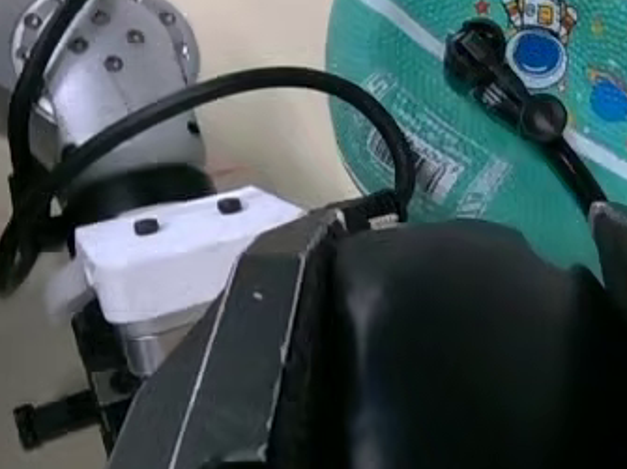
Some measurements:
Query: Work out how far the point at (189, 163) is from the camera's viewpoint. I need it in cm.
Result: It's about 24.8 cm away.
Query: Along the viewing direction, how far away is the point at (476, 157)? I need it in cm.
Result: Depth: 21.5 cm.
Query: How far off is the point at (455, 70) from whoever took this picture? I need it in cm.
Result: Looks like 20.6 cm.
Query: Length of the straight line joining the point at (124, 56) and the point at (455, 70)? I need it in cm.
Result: It's about 10.9 cm.
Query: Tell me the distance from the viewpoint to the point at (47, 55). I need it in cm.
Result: Roughly 23.5 cm from the viewpoint.
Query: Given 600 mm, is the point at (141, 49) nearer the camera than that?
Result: Yep.
